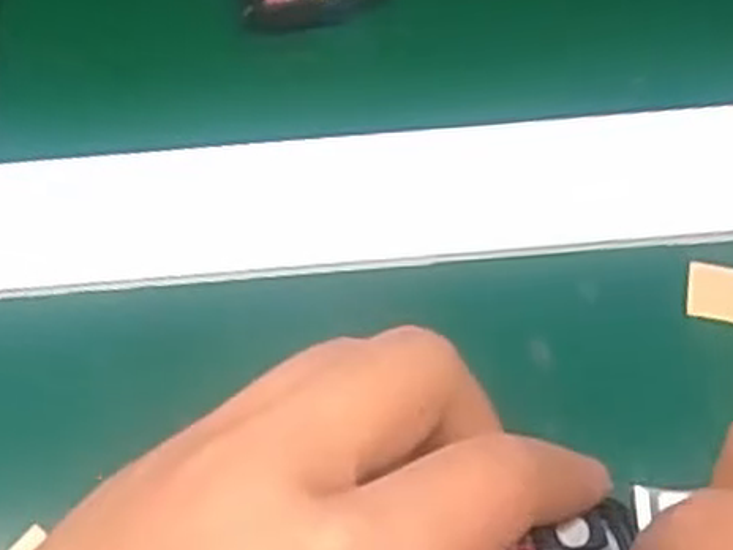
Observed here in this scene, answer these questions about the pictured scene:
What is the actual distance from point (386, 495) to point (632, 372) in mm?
105

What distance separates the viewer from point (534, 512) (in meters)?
0.197

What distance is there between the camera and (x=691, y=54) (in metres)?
1.180

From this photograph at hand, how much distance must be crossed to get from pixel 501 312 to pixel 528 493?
8.2 centimetres

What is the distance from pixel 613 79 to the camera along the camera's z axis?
1.230 meters

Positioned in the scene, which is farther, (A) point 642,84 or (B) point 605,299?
(A) point 642,84

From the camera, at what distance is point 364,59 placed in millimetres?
1271

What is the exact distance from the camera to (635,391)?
0.855 feet

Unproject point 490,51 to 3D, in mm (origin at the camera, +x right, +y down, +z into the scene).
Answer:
(144, -259, 1281)

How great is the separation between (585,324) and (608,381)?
1.6 centimetres

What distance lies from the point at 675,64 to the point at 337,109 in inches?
14.85

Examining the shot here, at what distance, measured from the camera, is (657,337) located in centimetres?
26.8

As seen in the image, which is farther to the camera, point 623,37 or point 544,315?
point 623,37

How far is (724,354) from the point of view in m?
0.265

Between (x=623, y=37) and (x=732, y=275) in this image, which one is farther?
(x=623, y=37)

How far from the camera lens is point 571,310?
271 millimetres

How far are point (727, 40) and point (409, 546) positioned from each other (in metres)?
1.089

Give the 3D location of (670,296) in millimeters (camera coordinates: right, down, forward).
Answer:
(74, 5, 272)

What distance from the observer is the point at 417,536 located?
173mm

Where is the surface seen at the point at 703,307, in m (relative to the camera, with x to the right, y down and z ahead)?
(0.082, 0.008, 0.270)

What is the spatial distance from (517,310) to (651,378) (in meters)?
0.035
